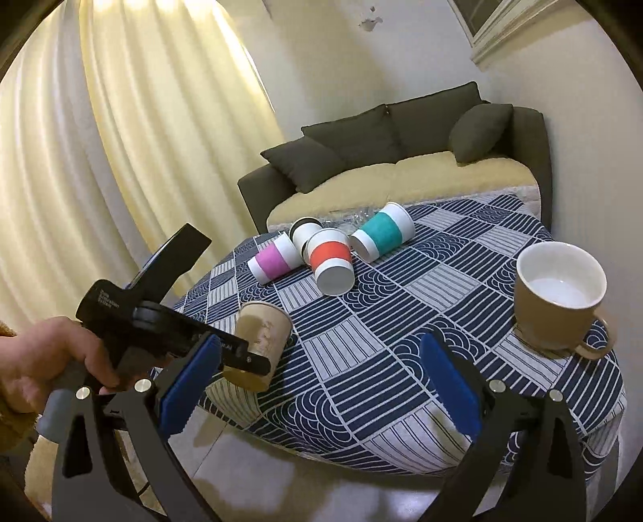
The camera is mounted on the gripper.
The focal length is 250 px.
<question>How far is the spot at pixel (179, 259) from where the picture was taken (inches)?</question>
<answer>6.8 inches from the camera.</answer>
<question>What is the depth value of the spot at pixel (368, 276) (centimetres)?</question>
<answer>Roughly 36.8 centimetres from the viewpoint.</answer>
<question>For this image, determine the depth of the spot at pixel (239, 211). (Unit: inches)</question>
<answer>About 52.5 inches.</answer>
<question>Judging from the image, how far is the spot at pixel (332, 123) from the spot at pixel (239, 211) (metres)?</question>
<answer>~0.748 metres</answer>
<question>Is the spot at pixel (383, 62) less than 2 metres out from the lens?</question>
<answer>yes</answer>
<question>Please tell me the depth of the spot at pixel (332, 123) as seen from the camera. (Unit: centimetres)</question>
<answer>It's 127.1 centimetres away.</answer>
